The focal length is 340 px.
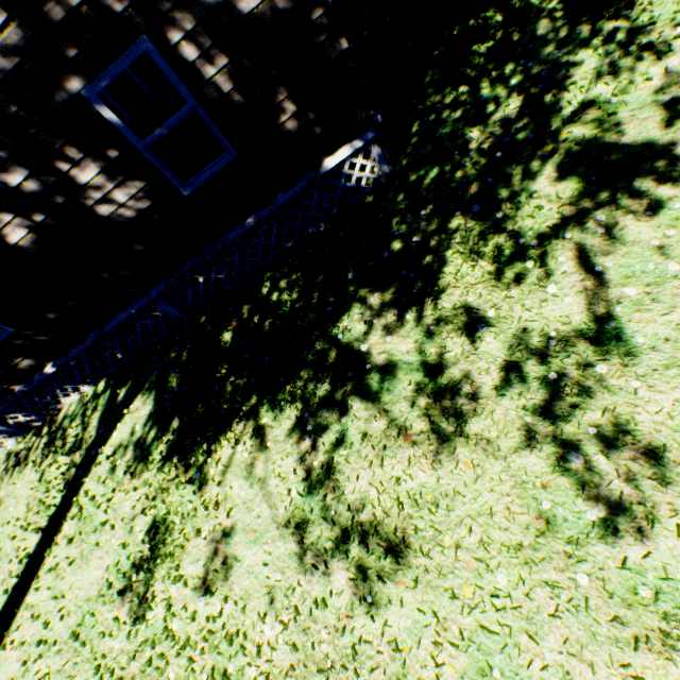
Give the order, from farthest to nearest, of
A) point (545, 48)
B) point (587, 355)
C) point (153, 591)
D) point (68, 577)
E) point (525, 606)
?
point (545, 48) → point (68, 577) → point (153, 591) → point (587, 355) → point (525, 606)

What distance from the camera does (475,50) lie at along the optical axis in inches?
272

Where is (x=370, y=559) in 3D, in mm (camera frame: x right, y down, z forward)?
(332, 2407, 3730)

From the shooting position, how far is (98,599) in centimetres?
507

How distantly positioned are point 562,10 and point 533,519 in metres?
8.67

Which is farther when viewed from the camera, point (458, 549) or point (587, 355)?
point (587, 355)

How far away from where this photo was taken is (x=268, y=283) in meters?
6.61

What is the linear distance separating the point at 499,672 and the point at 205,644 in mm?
3327

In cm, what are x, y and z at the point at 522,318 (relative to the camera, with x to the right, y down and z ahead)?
(223, -27, 416)

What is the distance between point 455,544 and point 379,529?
81 centimetres

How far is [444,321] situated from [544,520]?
96.4 inches

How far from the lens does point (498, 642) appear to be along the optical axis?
3000 mm

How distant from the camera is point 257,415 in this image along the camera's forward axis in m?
5.29

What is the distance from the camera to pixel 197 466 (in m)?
5.38

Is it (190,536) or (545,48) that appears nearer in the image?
(190,536)

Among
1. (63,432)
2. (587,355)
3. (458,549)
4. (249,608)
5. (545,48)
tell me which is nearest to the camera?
(458,549)

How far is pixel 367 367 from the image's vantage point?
4750 mm

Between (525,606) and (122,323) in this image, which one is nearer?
(525,606)

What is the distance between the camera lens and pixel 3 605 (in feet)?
19.4

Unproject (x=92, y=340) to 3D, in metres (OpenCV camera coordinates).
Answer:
(-4.79, 0.01, 6.60)

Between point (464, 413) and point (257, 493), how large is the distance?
2.97m

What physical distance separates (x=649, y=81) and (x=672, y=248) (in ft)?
9.63

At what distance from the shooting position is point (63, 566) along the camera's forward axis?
5.70 metres
